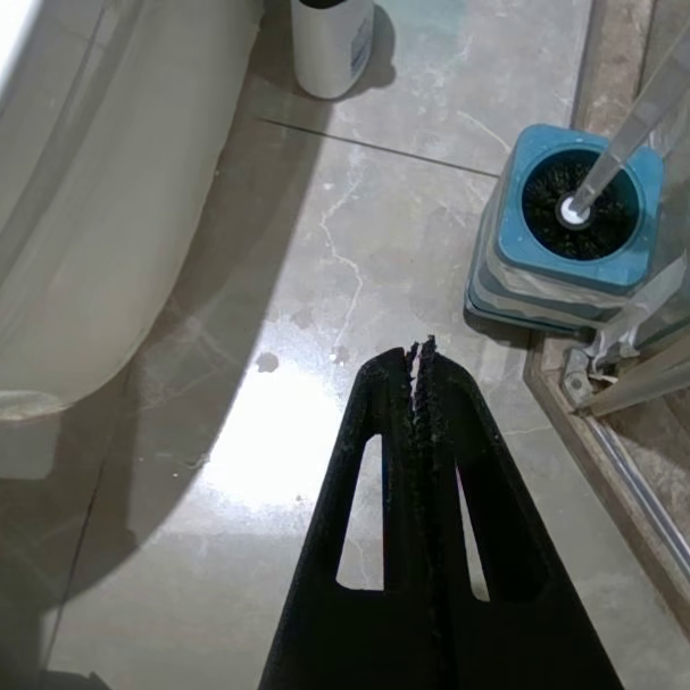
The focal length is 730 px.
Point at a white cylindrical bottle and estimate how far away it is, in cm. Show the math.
Location: (338, 47)
Opposite edges: (293, 49), (370, 49)
Apparent size = 370 − 293 = 77 px
Real size ≈ 6.6 cm
Depth = focal length × real size ÷ apparent size = 730 × 6.6 ÷ 77 = 62.6 cm
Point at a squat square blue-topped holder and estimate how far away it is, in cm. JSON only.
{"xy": [610, 274], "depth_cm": 47.1}
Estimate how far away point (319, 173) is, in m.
0.656
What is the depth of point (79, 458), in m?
0.625
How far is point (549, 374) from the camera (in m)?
0.593
